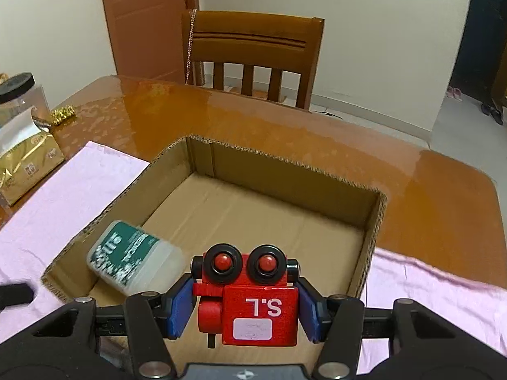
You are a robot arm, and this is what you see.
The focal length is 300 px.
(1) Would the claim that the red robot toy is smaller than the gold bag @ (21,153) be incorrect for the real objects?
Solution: no
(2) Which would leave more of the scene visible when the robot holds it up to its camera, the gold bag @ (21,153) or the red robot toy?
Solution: the red robot toy
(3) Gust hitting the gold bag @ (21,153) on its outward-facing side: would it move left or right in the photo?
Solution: right
